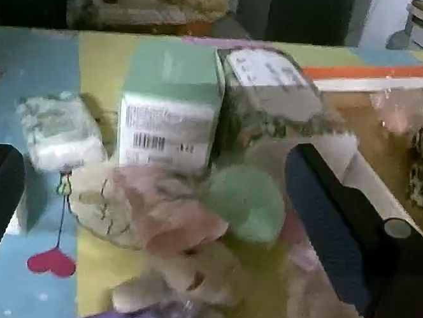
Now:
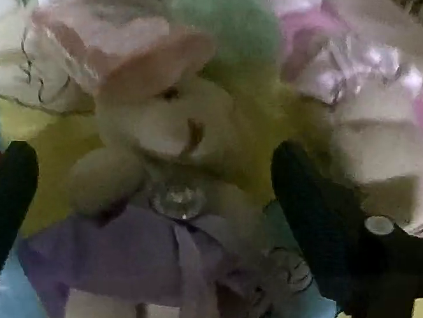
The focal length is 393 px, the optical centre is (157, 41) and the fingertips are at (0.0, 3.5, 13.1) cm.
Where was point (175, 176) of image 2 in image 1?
[179, 300]
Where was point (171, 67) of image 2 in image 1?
[195, 236]
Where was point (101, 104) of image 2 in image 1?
[146, 251]
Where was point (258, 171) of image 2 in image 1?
[243, 309]
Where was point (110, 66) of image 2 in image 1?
[157, 229]
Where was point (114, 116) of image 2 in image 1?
[152, 260]
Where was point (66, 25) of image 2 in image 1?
[135, 189]
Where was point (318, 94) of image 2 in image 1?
[302, 264]
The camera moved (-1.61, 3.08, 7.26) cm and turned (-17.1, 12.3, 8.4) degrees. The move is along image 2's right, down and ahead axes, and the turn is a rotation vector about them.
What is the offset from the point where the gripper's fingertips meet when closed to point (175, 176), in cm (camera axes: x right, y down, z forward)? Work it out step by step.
Same point in image 1: (179, 300)
Lens distortion: too large to triangulate
Depth ≈ 10.6 cm
Right of the camera ≈ 0.5 cm
Down from the camera ≈ 3.8 cm
From the fingertips = (right, down, depth) − fingertips = (0.5, 3.8, 10.6) − (0.0, 3.5, 13.1) = (0.5, 0.3, -2.5) cm
If I closed now, would that point be between the fingertips? yes
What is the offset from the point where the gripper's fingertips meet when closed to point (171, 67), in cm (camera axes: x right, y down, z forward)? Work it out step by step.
Same point in image 1: (195, 236)
Lens distortion: too large to triangulate
Depth ≈ 12.3 cm
Right of the camera = (x − centre x) × depth / focal length = (171 − 157) × 12.3 / 393 = 0.4 cm
Down from the camera = (y − centre y) × depth / focal length = (67 − 41) × 12.3 / 393 = 0.8 cm
From the fingertips = (right, down, depth) − fingertips = (0.4, 0.8, 12.3) − (0.0, 3.5, 13.1) = (0.4, -2.7, -0.8) cm
If I closed now, would that point be between the fingertips? no
